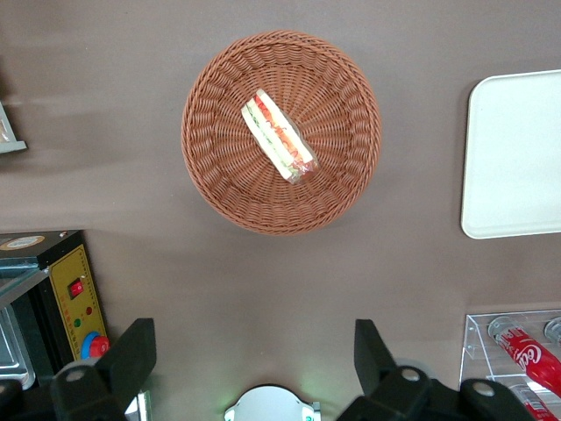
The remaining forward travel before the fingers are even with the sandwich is 12 inches.
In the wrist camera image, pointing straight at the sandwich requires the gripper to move up.
